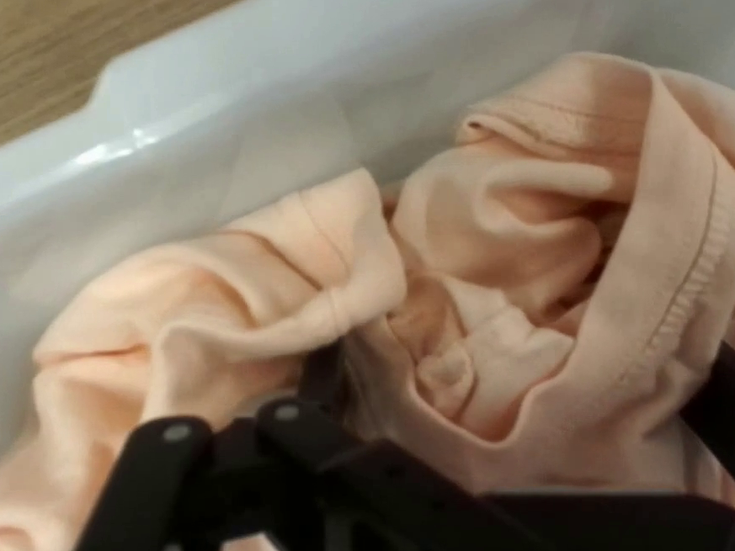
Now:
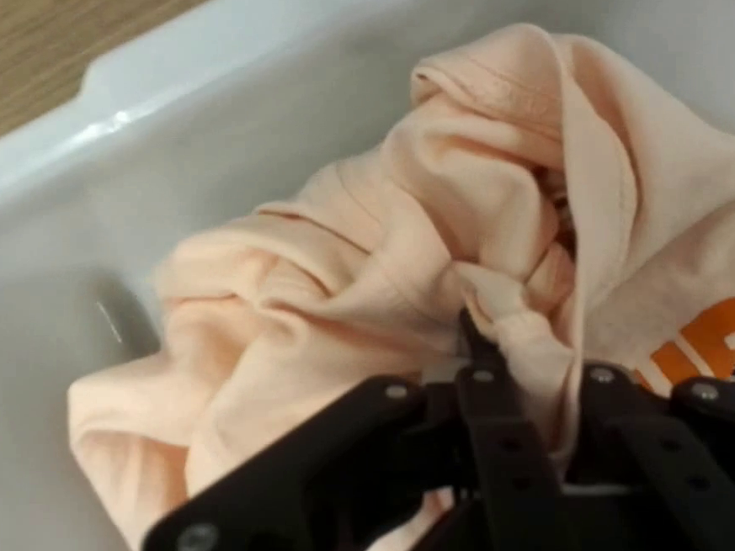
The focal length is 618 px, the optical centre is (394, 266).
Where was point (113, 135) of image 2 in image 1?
[124, 160]
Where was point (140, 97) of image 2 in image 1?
[166, 110]
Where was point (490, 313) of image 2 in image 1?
moved
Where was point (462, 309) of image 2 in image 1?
moved
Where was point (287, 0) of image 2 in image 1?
out of view
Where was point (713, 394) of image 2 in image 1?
on the gripper
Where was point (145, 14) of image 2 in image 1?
hidden
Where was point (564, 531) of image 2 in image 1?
on the gripper
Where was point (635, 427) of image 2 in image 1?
on the gripper
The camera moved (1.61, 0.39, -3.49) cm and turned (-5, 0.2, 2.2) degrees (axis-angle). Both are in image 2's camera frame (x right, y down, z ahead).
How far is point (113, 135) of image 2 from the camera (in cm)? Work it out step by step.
Match in image 1: (124, 160)
Lens distortion: small
With the camera's turn undone = (124, 160) rotated by (5, -0.2, -2.2) degrees = (111, 114)
Shift in y = 114 − 135 = -21 px
Pixels from centre = 114 − 266 = -152 px
Depth = (focal length × move down − pixels from centre × move ahead) / shift = (618 × 0.39 − (-152) × (-3.49)) / (-21) = (241.02 − 530.48) / (-21) = -289.46 / (-21) = 13.8 cm
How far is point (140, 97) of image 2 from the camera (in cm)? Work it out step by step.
Match in image 1: (166, 110)
Lens distortion: small
With the camera's turn undone = (166, 110) rotated by (5, -0.2, -2.2) degrees = (151, 60)
Shift in y = 60 − 97 = -37 px
Pixels from centre = 60 − 266 = -206 px
Depth = (focal length × move down − pixels from centre × move ahead) / shift = (618 × 0.39 − (-206) × (-3.49)) / (-37) = (241.02 − 718.94) / (-37) = -477.92 / (-37) = 12.9 cm
